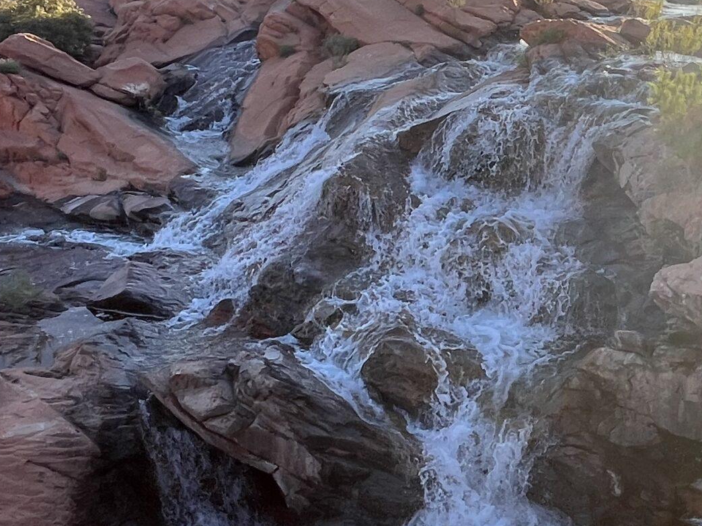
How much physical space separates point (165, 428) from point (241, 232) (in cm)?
479

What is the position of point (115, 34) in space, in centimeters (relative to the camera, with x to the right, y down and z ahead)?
(-550, -562, 2198)

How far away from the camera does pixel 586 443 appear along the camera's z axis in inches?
352

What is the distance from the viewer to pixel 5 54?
19052mm

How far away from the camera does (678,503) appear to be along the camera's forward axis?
27.9ft

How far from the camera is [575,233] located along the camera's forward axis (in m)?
11.5

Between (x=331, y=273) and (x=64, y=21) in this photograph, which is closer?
(x=331, y=273)

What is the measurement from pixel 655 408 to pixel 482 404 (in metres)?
2.37

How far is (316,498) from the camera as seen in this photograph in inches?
371

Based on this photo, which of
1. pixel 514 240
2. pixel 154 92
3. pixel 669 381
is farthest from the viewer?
pixel 154 92

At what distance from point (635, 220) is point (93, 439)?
7.55 metres

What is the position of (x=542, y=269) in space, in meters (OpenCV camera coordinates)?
(2.79, 0.08, 11.13)

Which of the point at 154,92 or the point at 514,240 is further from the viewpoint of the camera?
the point at 154,92

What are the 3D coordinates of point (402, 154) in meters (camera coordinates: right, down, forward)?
(0.94, -1.82, 13.55)

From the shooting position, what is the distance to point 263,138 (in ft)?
56.0

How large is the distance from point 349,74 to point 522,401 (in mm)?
9161

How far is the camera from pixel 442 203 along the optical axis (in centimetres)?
1289

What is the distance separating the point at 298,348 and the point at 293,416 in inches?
67.9

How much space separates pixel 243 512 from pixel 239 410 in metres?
1.30

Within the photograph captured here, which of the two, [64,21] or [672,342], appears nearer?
[672,342]

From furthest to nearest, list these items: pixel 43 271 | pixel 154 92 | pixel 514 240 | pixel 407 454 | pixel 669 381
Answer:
pixel 154 92, pixel 43 271, pixel 514 240, pixel 407 454, pixel 669 381

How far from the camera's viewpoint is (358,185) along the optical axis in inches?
513

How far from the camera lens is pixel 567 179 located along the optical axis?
40.2ft
